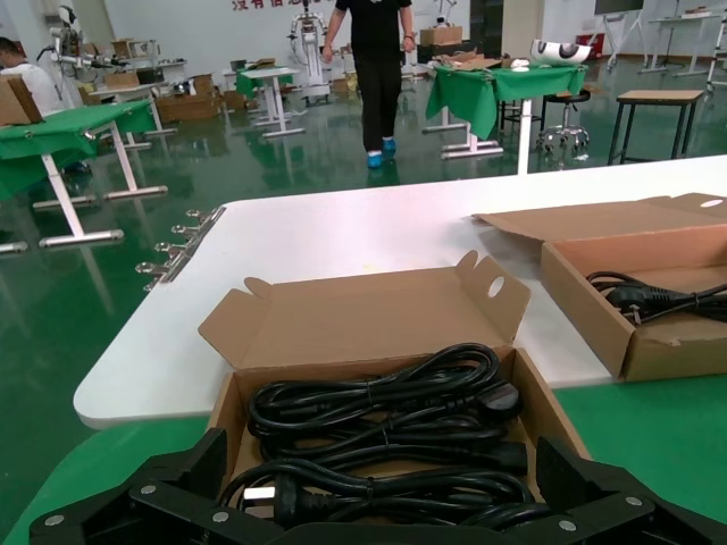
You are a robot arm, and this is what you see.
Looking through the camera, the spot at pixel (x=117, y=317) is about 2.075 m away.
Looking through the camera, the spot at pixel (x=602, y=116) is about 4.518 m away.
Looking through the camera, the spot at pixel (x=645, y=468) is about 0.311 m away.
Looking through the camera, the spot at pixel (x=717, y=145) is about 3.146 m away.
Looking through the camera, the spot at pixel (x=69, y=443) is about 1.421 m away.
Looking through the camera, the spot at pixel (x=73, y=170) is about 4.575 m away.
